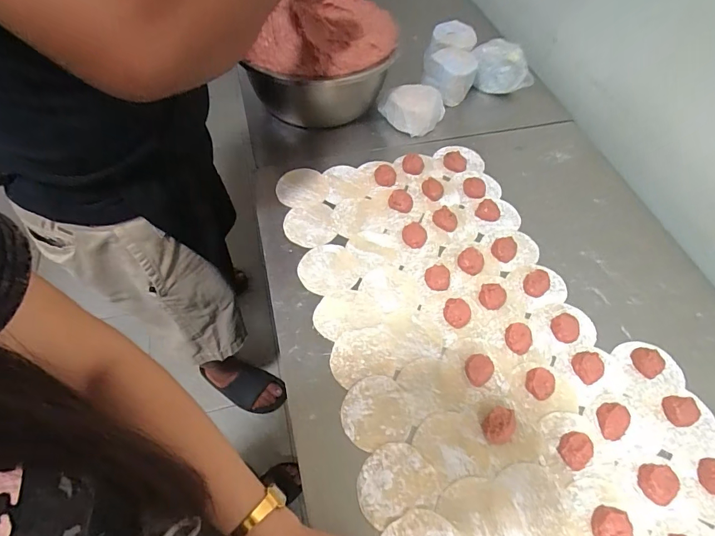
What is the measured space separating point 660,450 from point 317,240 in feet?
1.57

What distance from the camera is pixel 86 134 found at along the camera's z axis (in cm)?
52.9

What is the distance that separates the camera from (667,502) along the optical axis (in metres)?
0.43

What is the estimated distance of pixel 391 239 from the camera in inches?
24.26

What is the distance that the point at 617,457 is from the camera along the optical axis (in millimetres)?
457

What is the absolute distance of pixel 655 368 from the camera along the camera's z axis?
0.51 metres

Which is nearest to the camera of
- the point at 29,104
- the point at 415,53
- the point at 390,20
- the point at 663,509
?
the point at 663,509

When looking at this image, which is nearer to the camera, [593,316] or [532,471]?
[532,471]

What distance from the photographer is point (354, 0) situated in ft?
2.15

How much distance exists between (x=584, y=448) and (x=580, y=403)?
6.0 cm

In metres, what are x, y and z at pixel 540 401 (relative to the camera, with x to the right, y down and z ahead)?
(0.212, 0.156, 0.490)

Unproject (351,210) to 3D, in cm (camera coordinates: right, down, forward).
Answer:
(-1.0, -8.7, 63.8)

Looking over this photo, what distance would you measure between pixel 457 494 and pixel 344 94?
0.57 m

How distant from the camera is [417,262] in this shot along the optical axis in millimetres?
595

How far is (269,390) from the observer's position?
1.22 meters

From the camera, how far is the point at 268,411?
1219mm

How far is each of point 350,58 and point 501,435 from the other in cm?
53.9

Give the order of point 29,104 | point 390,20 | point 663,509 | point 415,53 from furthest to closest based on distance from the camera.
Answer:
1. point 415,53
2. point 390,20
3. point 29,104
4. point 663,509

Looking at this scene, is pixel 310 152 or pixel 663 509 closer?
pixel 663 509

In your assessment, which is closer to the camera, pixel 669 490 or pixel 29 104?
pixel 669 490

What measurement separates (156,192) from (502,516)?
23.95 inches

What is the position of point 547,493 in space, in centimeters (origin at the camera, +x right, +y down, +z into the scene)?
(19.7, 23.4, 43.7)

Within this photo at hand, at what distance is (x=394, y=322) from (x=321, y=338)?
3.78 inches
